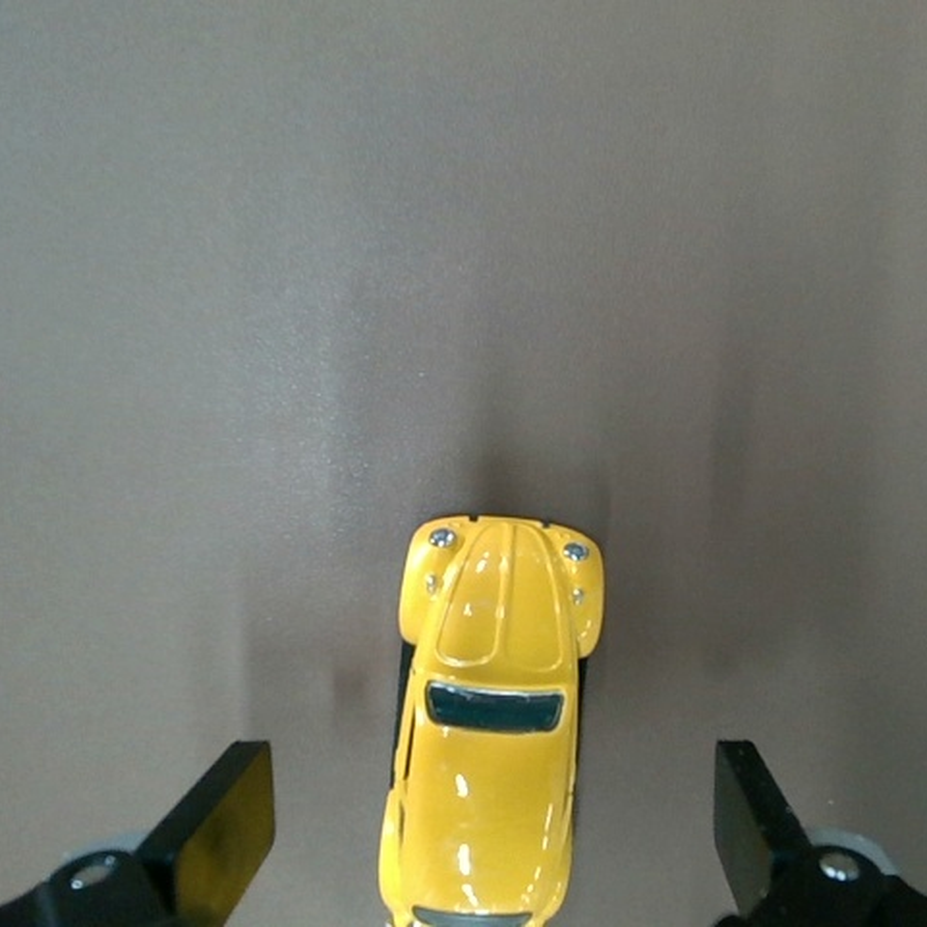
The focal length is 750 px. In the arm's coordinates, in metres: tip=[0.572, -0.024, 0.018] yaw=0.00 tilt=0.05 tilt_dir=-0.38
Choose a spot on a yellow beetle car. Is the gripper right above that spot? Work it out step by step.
Yellow beetle car: at (491, 725)
Spot straight below the gripper: (495, 754)
Gap right in the picture ≈ -0.001 m
Gap up in the picture ≈ 0.011 m
Picture right, in the arm's axes = (cos(yaw), sin(yaw)) = (cos(0.00), sin(0.00)) = (1.000, 0.000)
Picture up, in the arm's axes = (-sin(yaw), cos(yaw)) = (0.000, 1.000)
Move = gap right × picture right + gap up × picture up = -0.001 × (1.000, 0.000) + 0.011 × (0.000, 1.000) = (-0.001, 0.011) m
Goal = tip + move = (0.572, -0.024) + (-0.001, 0.011) = (0.571, -0.013) m
Distance to move = √((-0.001)² + 0.011²) = 0.011 m
Lined up (within 0.02 m)? 0.011 < 0.02, so yes
